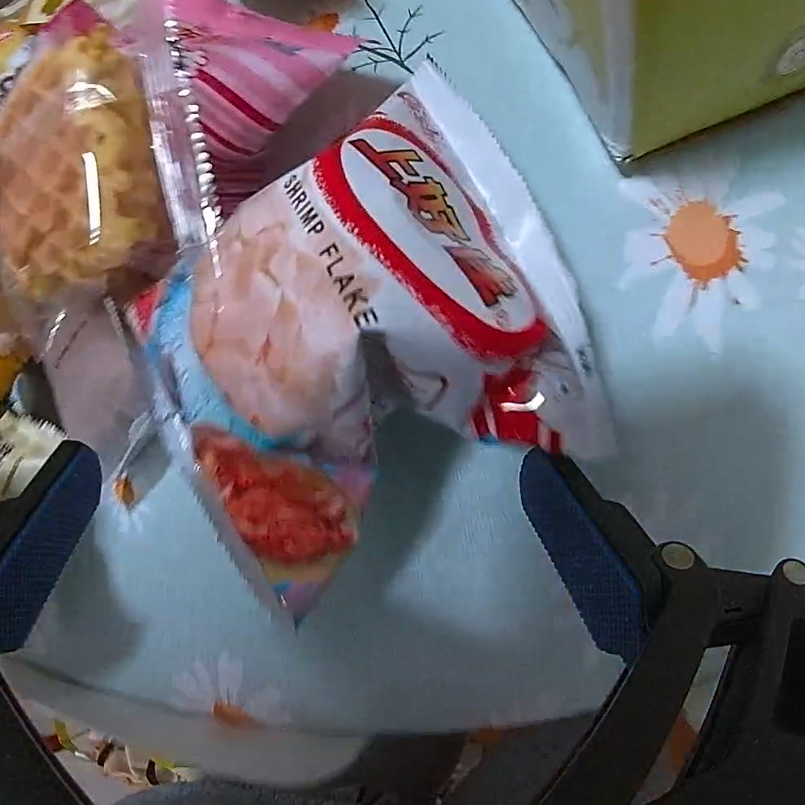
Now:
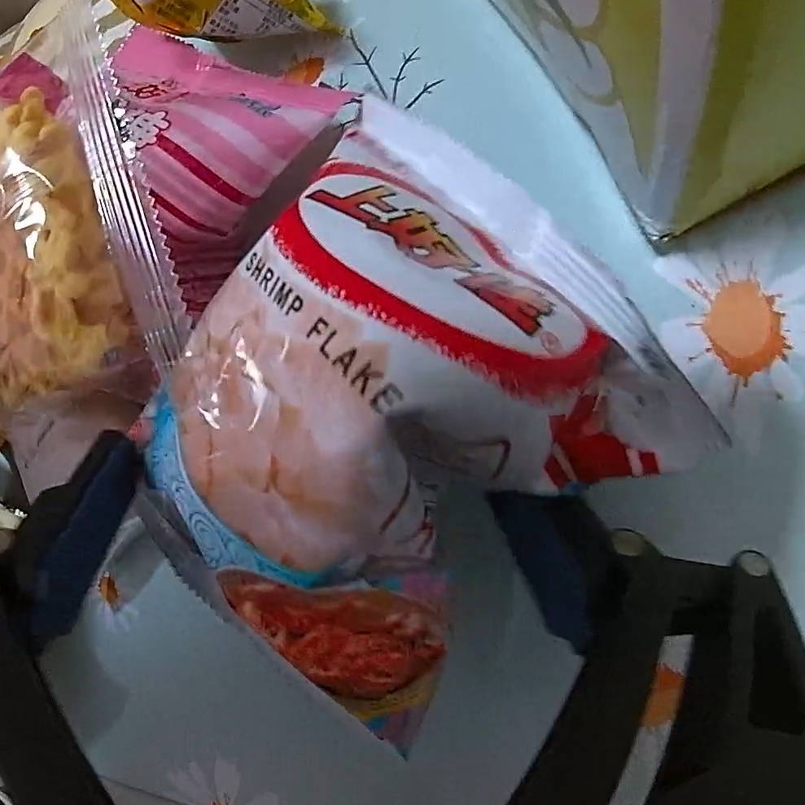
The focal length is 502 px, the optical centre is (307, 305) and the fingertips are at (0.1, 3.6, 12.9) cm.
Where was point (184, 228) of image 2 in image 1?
[216, 146]
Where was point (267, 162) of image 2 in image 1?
[291, 94]
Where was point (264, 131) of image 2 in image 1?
[289, 68]
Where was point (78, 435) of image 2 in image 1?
[110, 333]
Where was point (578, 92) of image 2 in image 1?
[553, 39]
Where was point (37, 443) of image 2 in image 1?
[69, 344]
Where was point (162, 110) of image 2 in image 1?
[199, 49]
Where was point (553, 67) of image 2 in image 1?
[534, 20]
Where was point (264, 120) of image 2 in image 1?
[289, 59]
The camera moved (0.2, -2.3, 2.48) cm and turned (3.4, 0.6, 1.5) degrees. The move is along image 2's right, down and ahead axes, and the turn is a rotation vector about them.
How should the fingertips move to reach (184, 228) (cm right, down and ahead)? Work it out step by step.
In image 1: (216, 146)
Lens distortion: too large to triangulate
Depth by eye: about 13.0 cm
Right of the camera: about -3.3 cm
Down from the camera: about -2.1 cm
From the fingertips = (right, down, depth) - fingertips = (-3.3, -2.1, 13.0) - (0.1, 3.6, 12.9) = (-3.4, -5.7, 0.1) cm
Between the fingers? no
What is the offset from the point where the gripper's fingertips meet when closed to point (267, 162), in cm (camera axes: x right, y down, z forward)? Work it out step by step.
In image 1: (291, 94)
Lens distortion: too large to triangulate
Depth by eye: about 12.9 cm
Right of the camera = (x - centre x) * depth / focal length = (267 - 307) * 12.9 / 502 = -1.0 cm
Down from the camera = (y - centre y) * depth / focal length = (162 - 305) * 12.9 / 502 = -3.7 cm
From the fingertips = (right, down, depth) - fingertips = (-1.0, -3.7, 12.9) - (0.1, 3.6, 12.9) = (-1.1, -7.3, 0.0) cm
Between the fingers? no
